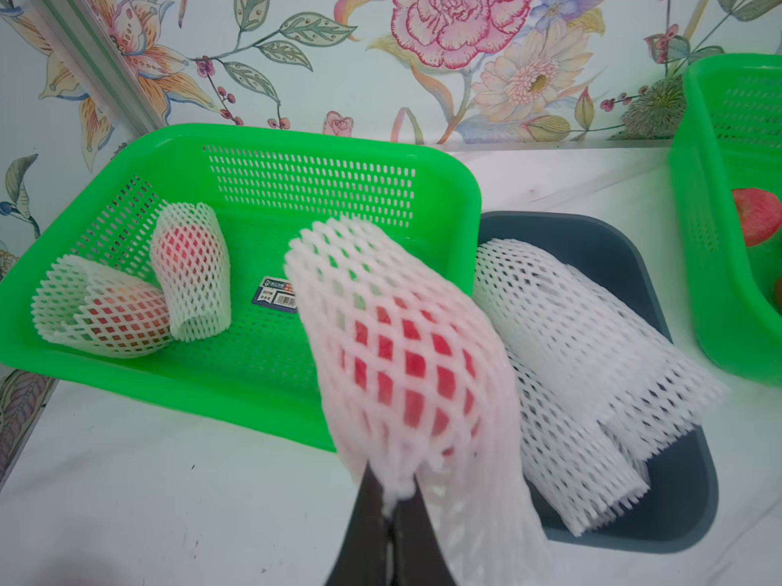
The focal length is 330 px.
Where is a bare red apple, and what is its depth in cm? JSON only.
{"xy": [760, 208], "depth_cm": 31.0}
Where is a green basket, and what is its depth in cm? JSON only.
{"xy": [274, 179], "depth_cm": 37.3}
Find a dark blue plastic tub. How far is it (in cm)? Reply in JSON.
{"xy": [669, 521], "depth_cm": 20.3}
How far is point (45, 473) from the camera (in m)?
0.28
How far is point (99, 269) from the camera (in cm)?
27.7
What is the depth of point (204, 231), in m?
0.33
